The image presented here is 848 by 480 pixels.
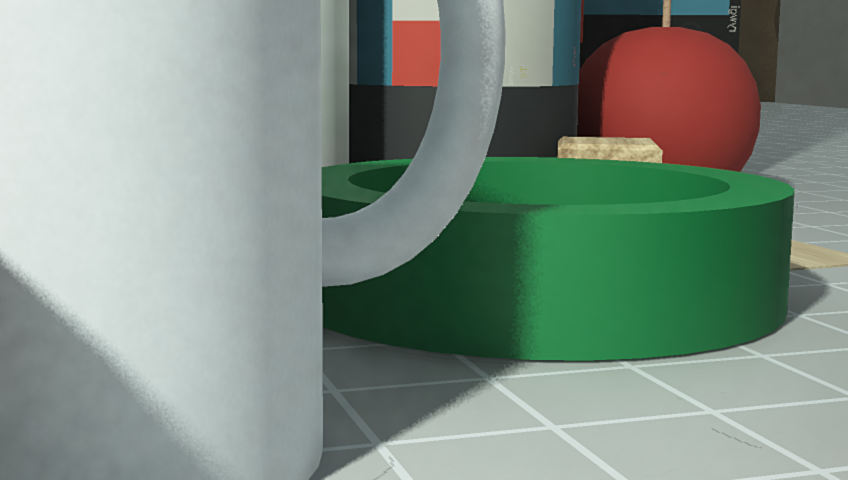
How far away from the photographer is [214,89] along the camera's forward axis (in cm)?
11.6

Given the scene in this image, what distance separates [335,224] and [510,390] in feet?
0.123

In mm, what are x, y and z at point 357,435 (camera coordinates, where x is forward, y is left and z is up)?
(154, 9, -26)

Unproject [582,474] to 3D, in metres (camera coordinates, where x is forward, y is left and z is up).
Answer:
(0.141, -0.019, -0.028)

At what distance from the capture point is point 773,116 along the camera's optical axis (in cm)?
91.3

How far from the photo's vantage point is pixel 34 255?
0.108m

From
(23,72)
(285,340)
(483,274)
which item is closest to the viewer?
(23,72)

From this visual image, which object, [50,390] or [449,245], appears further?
[449,245]

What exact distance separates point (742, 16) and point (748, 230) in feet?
3.310

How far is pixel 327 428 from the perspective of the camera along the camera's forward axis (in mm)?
157

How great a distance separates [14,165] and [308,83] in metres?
0.037

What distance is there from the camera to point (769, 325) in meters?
0.209

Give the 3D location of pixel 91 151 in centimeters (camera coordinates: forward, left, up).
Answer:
(10.9, 3.1, 0.8)

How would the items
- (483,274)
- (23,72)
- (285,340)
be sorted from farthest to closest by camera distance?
(483,274) > (285,340) > (23,72)

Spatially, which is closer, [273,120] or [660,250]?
[273,120]

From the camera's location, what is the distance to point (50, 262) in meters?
0.108

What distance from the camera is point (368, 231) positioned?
16.5cm

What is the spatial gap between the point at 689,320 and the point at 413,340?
4.6 cm

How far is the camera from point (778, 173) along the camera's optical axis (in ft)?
1.604

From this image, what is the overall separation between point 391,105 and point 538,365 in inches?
5.50

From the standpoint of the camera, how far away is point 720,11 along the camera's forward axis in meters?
0.429
